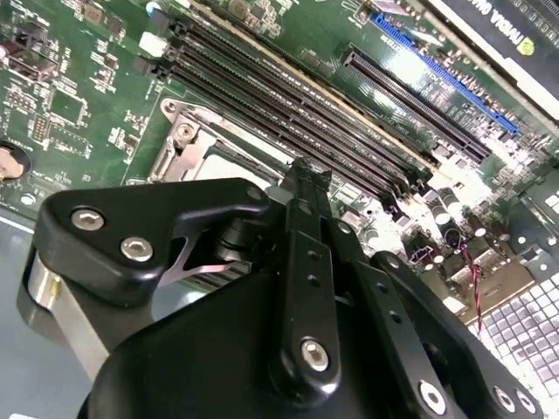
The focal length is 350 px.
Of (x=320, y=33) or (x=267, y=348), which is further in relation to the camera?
(x=320, y=33)

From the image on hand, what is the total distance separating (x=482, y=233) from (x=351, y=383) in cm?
16.9

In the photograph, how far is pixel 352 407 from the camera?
6.3 cm

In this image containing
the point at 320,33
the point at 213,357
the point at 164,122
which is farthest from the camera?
the point at 164,122

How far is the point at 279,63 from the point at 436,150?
3.66 inches

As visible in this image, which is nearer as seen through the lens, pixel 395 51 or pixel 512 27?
pixel 512 27

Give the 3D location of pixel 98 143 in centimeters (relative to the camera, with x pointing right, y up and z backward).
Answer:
(-9.7, 3.5, -18.7)

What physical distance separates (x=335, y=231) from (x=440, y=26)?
0.066 m

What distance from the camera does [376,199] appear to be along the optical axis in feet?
0.640

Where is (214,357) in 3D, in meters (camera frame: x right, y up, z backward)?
(-0.011, -0.026, -0.061)

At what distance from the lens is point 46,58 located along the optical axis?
6.36 inches

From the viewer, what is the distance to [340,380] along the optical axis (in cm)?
6.1

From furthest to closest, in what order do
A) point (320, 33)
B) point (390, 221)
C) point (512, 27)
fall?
point (390, 221), point (320, 33), point (512, 27)

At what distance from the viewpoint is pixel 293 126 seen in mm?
173

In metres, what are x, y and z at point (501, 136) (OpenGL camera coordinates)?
(0.115, 0.036, -0.176)

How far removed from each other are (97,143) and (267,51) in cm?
10.6

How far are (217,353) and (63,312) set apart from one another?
3.5 centimetres

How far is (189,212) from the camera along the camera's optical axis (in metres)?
0.090

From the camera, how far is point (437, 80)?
0.161 m

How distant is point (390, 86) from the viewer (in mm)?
154

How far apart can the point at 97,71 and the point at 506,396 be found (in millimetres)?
195

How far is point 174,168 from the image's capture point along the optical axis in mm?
186

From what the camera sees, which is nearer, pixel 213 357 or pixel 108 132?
pixel 213 357
